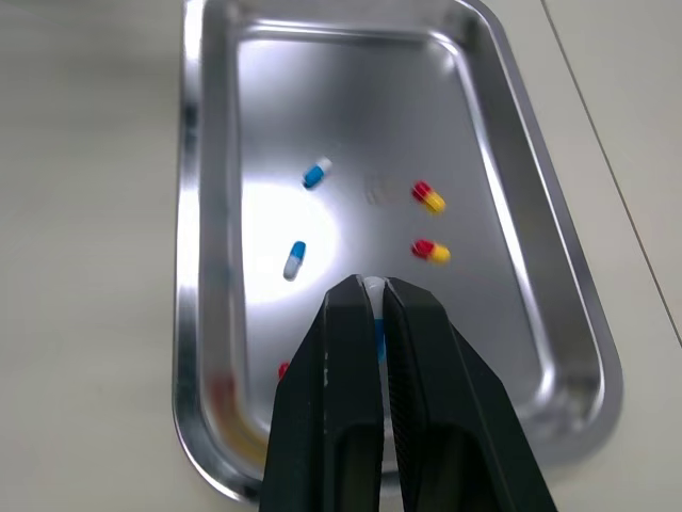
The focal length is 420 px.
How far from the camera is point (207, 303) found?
19.6cm

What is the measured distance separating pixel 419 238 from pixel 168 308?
0.135 m

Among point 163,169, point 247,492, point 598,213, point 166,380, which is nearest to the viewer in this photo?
point 247,492

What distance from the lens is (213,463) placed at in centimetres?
15.7

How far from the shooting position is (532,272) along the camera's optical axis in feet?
0.750

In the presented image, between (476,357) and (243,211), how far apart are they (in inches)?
6.81

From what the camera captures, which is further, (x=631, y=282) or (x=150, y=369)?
(x=631, y=282)

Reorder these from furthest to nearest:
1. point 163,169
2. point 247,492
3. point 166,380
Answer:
point 163,169 → point 166,380 → point 247,492

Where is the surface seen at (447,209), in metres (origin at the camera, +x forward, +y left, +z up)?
(0.243, -0.061, 0.028)

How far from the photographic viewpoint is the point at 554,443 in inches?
7.09

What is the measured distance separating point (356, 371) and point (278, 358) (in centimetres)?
14.2

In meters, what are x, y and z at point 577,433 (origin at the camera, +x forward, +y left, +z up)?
(0.183, -0.104, -0.078)

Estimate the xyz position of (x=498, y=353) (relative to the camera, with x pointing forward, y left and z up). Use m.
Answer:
(0.217, -0.081, -0.050)

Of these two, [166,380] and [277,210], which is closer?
[166,380]

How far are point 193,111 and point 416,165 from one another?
129mm

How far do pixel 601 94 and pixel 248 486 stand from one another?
1.108 feet

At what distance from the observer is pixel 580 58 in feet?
1.023

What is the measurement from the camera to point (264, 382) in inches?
7.64

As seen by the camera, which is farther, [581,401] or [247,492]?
[581,401]

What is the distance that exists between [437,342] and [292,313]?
0.473 ft

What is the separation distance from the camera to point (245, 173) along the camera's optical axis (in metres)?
0.230

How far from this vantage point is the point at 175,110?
236 mm

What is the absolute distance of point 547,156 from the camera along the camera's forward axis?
239 mm
